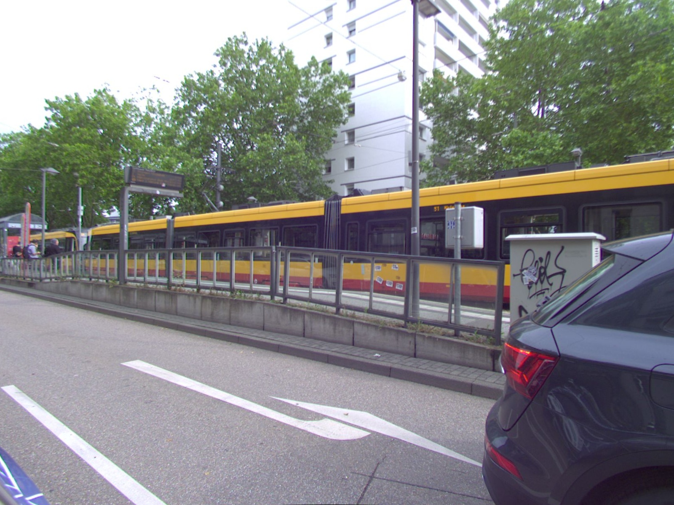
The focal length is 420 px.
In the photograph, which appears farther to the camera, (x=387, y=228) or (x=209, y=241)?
(x=209, y=241)

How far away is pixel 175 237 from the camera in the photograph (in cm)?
2097

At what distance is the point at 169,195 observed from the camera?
40.5ft

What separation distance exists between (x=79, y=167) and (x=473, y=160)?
3543 cm

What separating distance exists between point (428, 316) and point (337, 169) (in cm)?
3968

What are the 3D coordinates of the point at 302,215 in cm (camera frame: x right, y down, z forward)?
(-125, -128, 1507)

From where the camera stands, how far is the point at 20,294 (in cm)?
1580

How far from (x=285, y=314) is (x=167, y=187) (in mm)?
7504

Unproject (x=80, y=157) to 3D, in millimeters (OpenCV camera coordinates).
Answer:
(-24758, -8916, 40282)

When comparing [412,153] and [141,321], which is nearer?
[412,153]

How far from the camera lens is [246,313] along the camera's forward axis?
24.7ft

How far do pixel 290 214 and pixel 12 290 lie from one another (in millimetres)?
11764

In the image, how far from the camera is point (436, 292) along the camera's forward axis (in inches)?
455

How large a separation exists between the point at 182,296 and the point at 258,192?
92.2 ft

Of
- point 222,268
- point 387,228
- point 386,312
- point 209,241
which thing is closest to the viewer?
point 386,312

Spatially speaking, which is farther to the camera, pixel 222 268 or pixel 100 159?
pixel 100 159

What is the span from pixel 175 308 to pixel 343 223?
621 centimetres

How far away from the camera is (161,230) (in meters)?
21.9

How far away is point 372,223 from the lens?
12943mm

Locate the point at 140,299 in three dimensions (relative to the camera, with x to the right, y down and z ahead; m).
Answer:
(-4.81, 1.13, 10.28)

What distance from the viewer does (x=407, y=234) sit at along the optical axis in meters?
12.3

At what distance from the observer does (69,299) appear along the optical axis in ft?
42.4

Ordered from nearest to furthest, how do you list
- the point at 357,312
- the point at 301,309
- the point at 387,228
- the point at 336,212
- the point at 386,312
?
the point at 386,312 → the point at 357,312 → the point at 301,309 → the point at 336,212 → the point at 387,228
